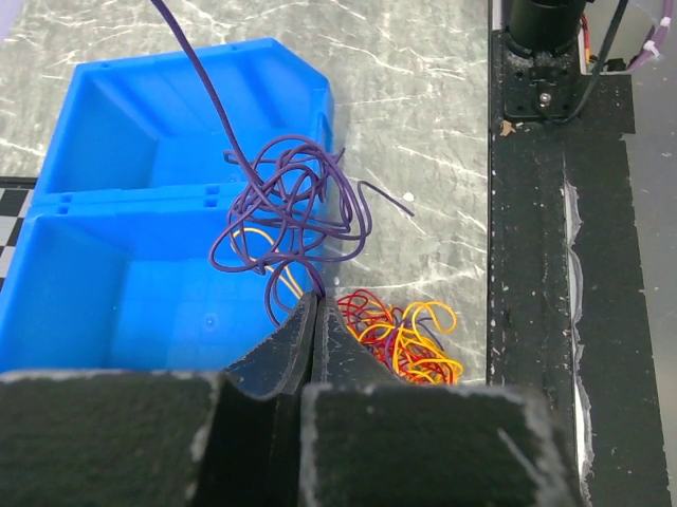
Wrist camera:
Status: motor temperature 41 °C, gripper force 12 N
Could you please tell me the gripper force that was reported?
The reported gripper force is 12 N.
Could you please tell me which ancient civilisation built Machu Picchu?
The Inca
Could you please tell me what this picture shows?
A dark gripper is holding a tangle of purple wire above a grey marbled surface, with blue plastic containers and more coloured wires nearby.
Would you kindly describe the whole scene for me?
A dark gripper reaches in from the bottom of the view and holds a tangled purple wire. Open blue plastic compartments sit on the left, on a grey marbled surface, and a pile of mostly red and yellow wires lies near the gripper. On the right there is a black strip with a dark piece of equipment mounted at its top.
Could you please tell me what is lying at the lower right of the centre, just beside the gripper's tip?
A tangle of red and yellow wires
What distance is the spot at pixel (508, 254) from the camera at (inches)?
14.2 inches
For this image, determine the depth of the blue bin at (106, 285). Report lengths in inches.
16.1 inches
